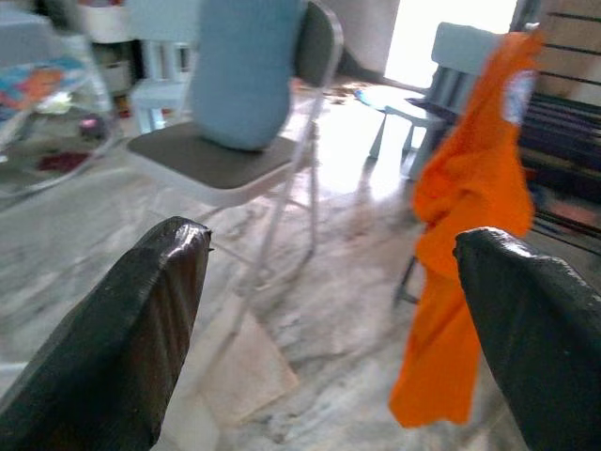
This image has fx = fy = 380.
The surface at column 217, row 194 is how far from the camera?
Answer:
0.79 m
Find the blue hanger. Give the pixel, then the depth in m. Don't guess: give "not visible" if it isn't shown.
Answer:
not visible
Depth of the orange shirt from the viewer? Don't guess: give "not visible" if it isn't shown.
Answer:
0.46 m
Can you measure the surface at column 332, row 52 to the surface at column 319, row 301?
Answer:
0.67 m
